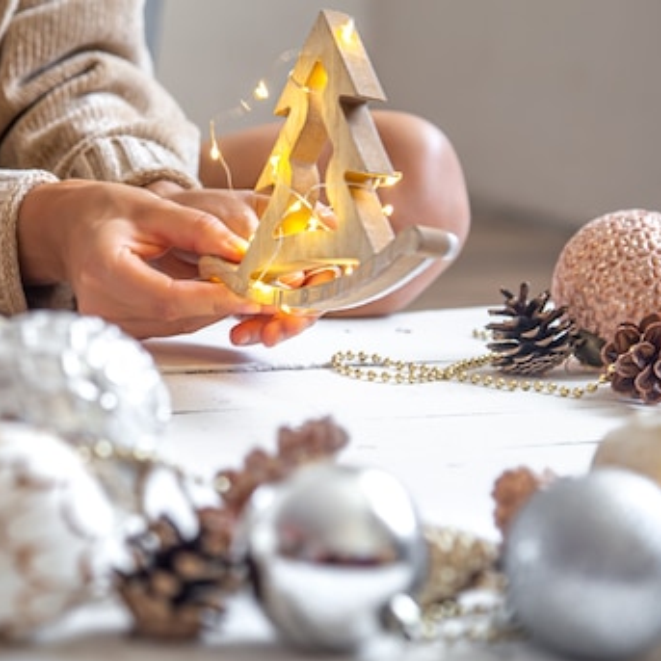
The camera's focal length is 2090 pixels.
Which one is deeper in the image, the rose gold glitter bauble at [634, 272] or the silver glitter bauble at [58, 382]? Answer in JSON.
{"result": "rose gold glitter bauble"}
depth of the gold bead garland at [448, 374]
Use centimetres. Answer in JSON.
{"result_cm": 109.6}
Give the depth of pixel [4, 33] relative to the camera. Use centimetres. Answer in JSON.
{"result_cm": 147.3}
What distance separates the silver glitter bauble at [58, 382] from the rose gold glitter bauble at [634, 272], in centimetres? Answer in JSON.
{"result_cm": 45.3}
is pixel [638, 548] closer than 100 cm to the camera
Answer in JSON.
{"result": true}
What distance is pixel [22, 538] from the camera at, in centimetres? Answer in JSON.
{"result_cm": 68.6}
